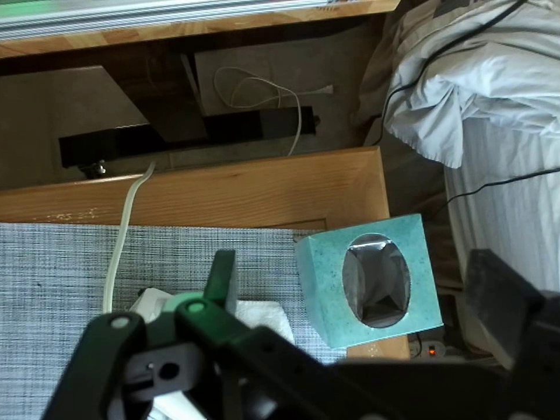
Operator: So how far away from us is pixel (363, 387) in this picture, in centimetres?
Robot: The camera is 8.7 cm from pixel (363, 387).
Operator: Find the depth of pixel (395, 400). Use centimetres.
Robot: 8.4 cm.
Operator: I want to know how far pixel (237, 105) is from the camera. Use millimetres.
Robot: Estimated at 1219 mm.
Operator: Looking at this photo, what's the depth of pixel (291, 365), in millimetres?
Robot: Maybe 86 mm.
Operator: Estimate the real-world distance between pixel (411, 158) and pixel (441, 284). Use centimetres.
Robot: About 28.5 cm.
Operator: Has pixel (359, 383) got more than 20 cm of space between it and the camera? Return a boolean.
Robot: false
